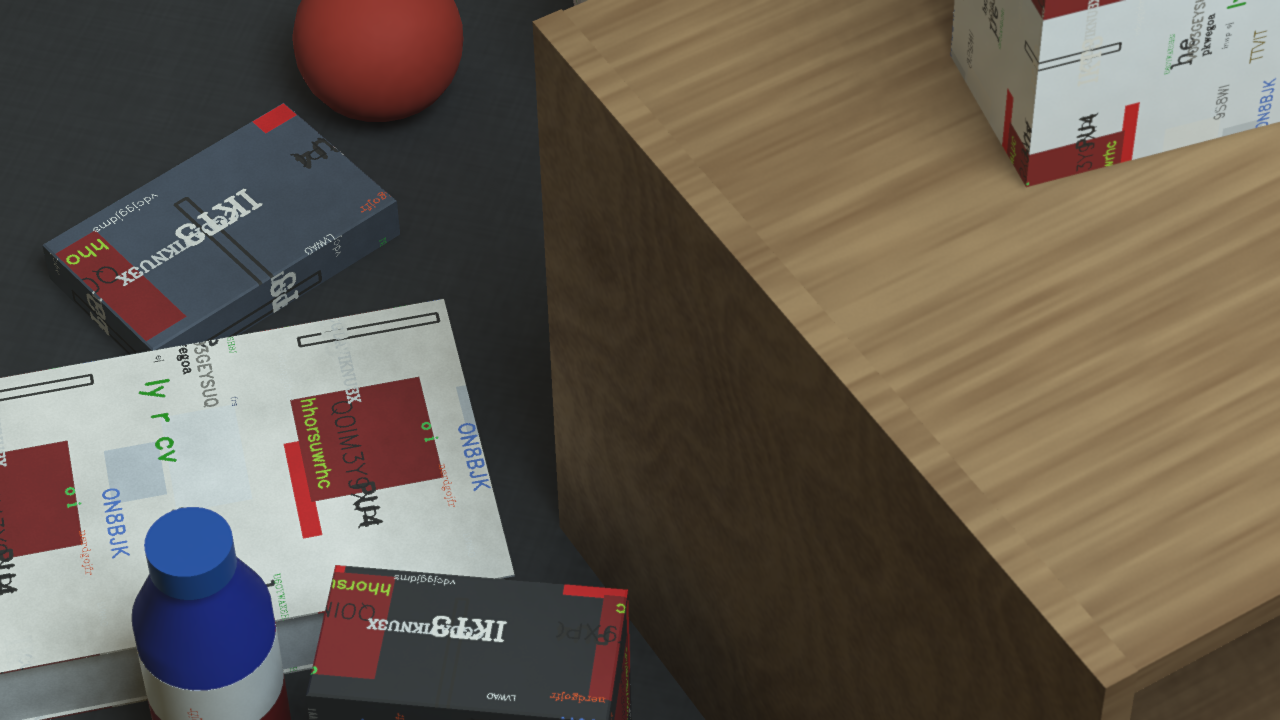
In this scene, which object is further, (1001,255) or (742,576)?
(742,576)

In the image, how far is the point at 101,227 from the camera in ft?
4.53

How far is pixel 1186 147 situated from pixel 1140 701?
0.850 ft

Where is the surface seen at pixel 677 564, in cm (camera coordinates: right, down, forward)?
(1.3, 7.3, 119.6)

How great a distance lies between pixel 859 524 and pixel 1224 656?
10.53 inches

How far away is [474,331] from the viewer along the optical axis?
4.491ft

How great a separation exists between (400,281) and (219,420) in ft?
0.41

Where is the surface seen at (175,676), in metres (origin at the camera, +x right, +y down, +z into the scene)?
(-0.160, 0.109, 1.154)

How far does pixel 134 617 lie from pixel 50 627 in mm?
83

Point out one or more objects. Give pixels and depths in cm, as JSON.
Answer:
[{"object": "box", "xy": [223, 237], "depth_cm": 137.5}]

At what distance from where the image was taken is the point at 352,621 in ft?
3.79

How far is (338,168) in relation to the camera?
140.0 cm

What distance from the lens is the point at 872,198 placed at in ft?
3.43

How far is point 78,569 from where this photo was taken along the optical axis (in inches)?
49.15

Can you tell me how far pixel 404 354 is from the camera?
1.32 m

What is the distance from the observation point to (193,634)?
1.14m

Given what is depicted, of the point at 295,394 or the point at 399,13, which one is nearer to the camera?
the point at 295,394

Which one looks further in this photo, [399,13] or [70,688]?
[399,13]
